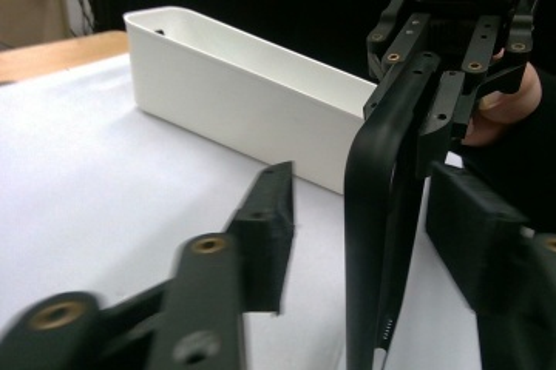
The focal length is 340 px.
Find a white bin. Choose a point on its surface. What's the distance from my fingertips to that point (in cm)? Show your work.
Where the fingertips would meet: at (357, 191), depth ≈ 11.2 cm
White bin: at (230, 87), depth ≈ 31.1 cm
Forward = object depth - fingertip depth = 31.1 - 11.2 = 19.9 cm
Right of the fingertips ≈ -9.9 cm
Down from the fingertips ≈ -9.3 cm
Straight-line distance = √(forward² + right² + down²) = √(19.9² + (-9.9)² + (-9.3)²) = 24.1 cm
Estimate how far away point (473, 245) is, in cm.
8.0
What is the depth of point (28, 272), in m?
0.20
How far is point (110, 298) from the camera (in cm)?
20.6
